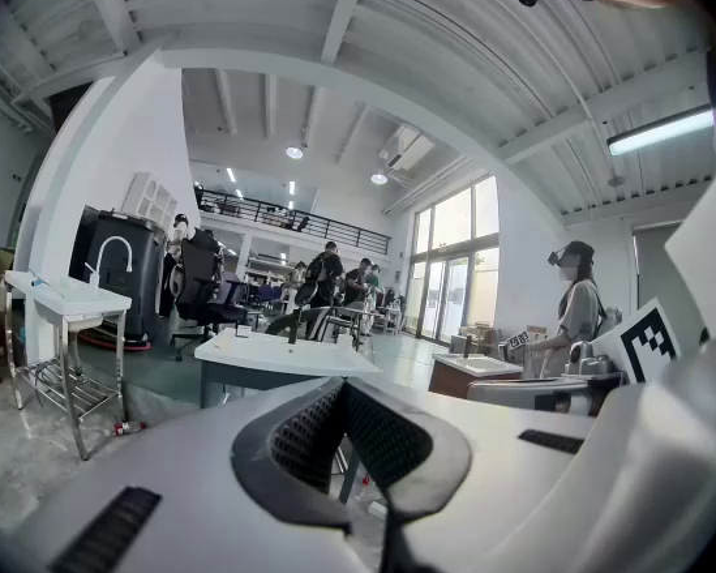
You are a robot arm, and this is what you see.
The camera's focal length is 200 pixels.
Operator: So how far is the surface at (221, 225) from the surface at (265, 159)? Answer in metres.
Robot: 2.811 m
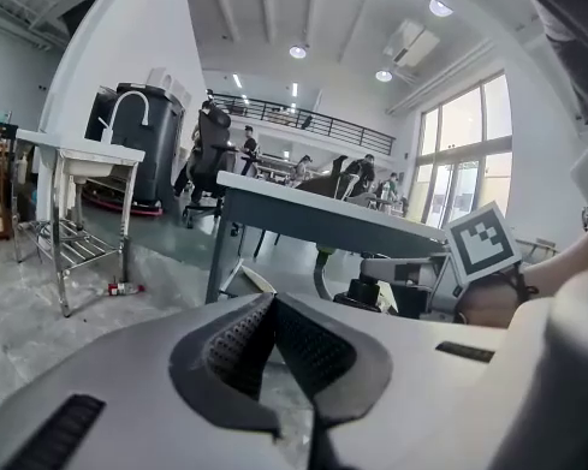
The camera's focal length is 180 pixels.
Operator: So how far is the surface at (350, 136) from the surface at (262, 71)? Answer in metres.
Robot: 4.135 m
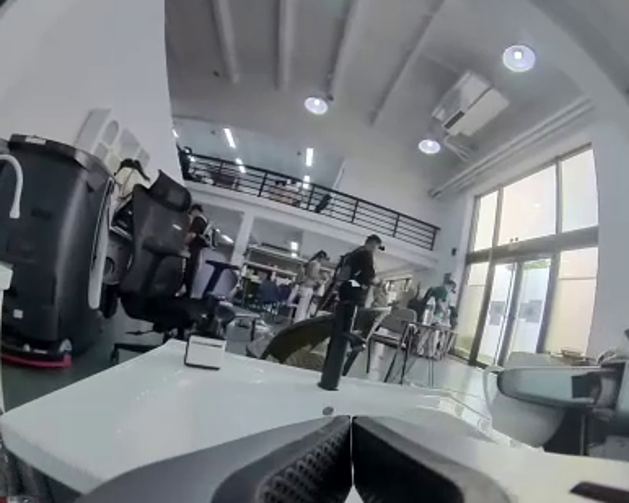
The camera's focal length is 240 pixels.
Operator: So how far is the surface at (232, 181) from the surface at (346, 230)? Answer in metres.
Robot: 3.362 m
